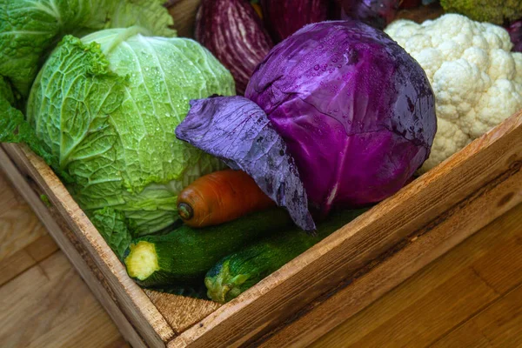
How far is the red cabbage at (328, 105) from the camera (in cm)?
83.6
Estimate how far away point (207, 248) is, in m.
0.866
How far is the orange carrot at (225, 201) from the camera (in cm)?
88.4
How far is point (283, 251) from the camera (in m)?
0.858
